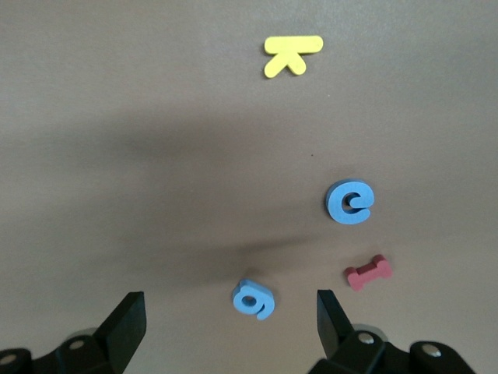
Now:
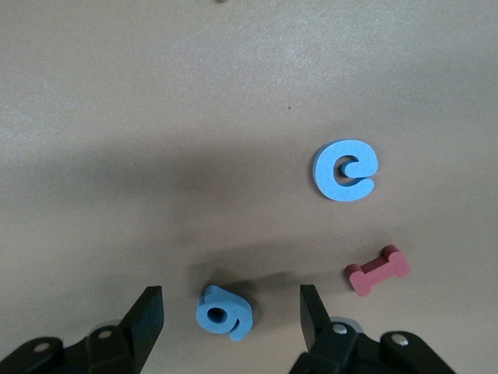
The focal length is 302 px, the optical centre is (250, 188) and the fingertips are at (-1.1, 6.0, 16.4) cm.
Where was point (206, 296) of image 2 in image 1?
[241, 287]
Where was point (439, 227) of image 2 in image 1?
[415, 244]
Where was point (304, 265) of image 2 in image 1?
[314, 265]
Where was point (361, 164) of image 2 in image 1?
[362, 199]
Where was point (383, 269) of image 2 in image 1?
[372, 272]
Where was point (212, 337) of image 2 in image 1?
[242, 316]
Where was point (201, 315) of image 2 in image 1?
[236, 300]
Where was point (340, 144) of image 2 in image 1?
[348, 184]
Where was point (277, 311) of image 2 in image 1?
[292, 297]
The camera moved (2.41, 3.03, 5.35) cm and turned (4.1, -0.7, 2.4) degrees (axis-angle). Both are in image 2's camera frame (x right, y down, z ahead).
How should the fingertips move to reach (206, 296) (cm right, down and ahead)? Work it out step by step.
Same point in image 1: (241, 287)
Lens distortion: small
Corrected for the turn = (241, 287) rotated by (-4.1, 0.7, -2.4) degrees = (249, 312)
Shift in x = 249 - 206 = 43 px
Pixels from centre = 249 - 250 = -1 px
Depth = (focal length * move right - pixels from centre * move ahead) / shift = (302 * 2.41 - (-1) * 5.35) / 43 = (727.82 - (-5.35)) / 43 = 733.17 / 43 = 17.1 cm
Right of the camera = (x - centre x) * depth / focal length = (206 - 250) * 17.1 / 302 = -2.5 cm
Down from the camera = (y - centre y) * depth / focal length = (296 - 188) * 17.1 / 302 = 6.1 cm
From the fingertips = (right, down, depth) - fingertips = (-2.5, 6.1, 17.1) - (-1.1, 6.0, 16.4) = (-1.4, 0.1, 0.7) cm
Between the fingers? maybe
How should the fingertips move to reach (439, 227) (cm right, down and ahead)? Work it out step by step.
Same point in image 1: (415, 244)
Lens distortion: small
Corrected for the turn = (415, 244) rotated by (-4.1, 0.7, -2.4) degrees = (425, 260)
Shift in y = 260 - 227 = 33 px
Pixels from centre = 260 - 188 = 72 px
Depth = (focal length * move down - pixels from centre * move ahead) / shift = (302 * 3.03 - 72 * 5.35) / 33 = (915.06 - 385.2) / 33 = 529.86 / 33 = 16.1 cm
Right of the camera = (x - centre x) * depth / focal length = (439 - 250) * 16.1 / 302 = 10.1 cm
Down from the camera = (y - centre y) * depth / focal length = (227 - 188) * 16.1 / 302 = 2.1 cm
From the fingertips = (right, down, depth) - fingertips = (10.1, 2.1, 16.1) - (-1.1, 6.0, 16.4) = (11.2, -3.9, -0.3) cm
Between the fingers? no
